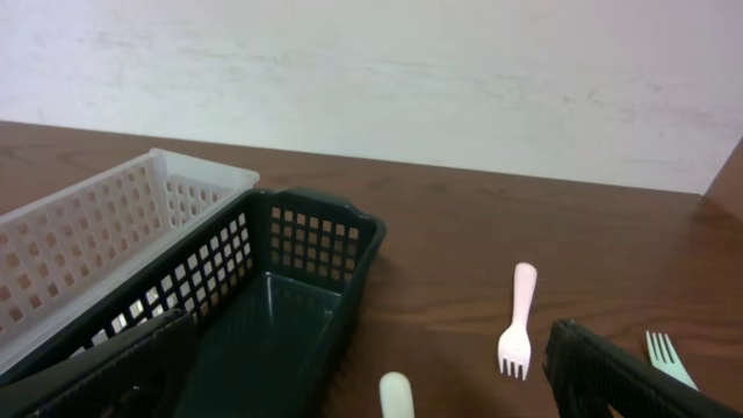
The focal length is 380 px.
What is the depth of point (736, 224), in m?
0.545
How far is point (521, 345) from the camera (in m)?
0.308
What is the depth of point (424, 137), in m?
0.597
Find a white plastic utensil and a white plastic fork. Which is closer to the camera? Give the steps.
White plastic utensil: pixel (396, 393), depth ≈ 26.6 cm
White plastic fork: pixel (514, 347), depth ≈ 30.7 cm
Comparison: 26.6 < 30.7
Closer to the camera: white plastic utensil
